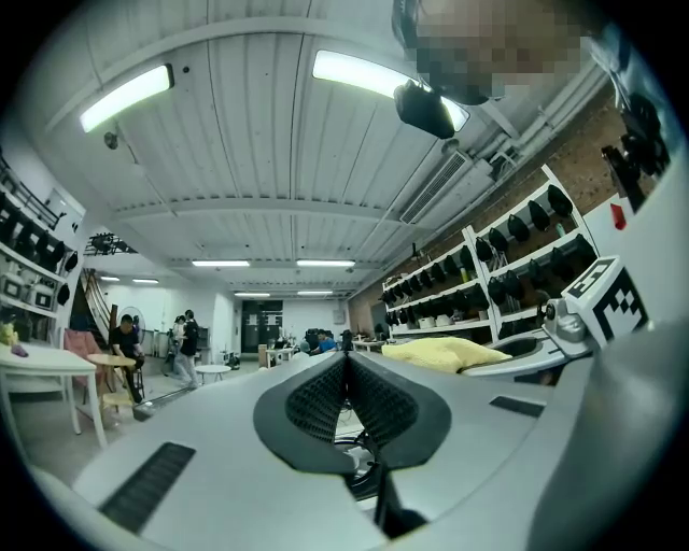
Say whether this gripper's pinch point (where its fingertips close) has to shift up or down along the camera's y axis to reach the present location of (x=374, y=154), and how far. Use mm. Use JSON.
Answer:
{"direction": "up", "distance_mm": 1440}

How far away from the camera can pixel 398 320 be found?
9.176 ft

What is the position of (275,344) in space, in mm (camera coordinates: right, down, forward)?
(-1774, 1884, 3839)

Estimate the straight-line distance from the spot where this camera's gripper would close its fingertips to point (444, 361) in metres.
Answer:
0.10

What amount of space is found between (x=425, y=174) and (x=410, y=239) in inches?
66.80

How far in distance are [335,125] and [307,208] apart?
114.2cm

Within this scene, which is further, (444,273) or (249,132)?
(444,273)

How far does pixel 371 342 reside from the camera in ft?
13.52

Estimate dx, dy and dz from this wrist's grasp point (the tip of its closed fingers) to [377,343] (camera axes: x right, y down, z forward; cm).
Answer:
(86.1, 177.8, 381.3)

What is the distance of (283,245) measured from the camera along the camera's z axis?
3406 mm

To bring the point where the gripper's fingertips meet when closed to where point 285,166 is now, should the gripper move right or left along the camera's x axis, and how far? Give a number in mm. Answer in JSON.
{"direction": "left", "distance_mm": 698}

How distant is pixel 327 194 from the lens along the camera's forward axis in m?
2.21

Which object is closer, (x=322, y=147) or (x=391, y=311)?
(x=322, y=147)

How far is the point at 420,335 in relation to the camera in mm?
2417

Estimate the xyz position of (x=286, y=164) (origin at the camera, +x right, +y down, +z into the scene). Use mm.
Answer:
(-668, -1287, 1659)

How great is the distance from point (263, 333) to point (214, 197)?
4.11 m

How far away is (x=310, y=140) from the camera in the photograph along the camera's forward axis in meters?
1.42

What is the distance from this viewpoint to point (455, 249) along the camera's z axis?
1.71 meters

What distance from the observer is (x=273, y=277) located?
4.73 m

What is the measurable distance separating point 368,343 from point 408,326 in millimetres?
1838

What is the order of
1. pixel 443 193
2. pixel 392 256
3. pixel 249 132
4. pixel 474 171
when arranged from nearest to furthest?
pixel 249 132, pixel 474 171, pixel 443 193, pixel 392 256

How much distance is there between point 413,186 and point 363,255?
2355 millimetres

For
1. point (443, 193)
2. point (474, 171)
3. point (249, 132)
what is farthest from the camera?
point (443, 193)

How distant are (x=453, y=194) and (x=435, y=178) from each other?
0.38 m

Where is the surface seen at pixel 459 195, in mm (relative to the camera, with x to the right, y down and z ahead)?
(1594, -1068, 1839)

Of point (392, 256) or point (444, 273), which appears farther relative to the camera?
point (392, 256)

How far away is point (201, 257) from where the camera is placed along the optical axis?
3.30 metres
